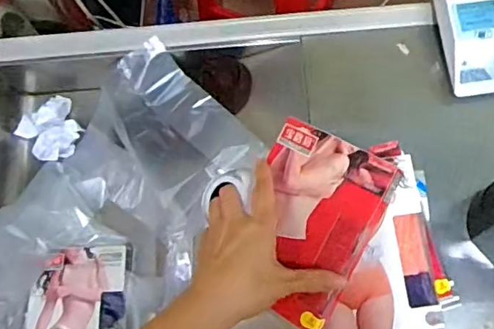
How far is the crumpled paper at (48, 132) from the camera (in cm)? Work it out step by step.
Opposite edges: (14, 135), (69, 98)
True size ≈ 9.5 cm
Size in the image = √((69 − 14)² + (135 − 98)²) = 66 px
Focal length ≈ 530 px
Depth = focal length × true size / size in the image = 530 × 9.5 / 66 = 76.3 cm
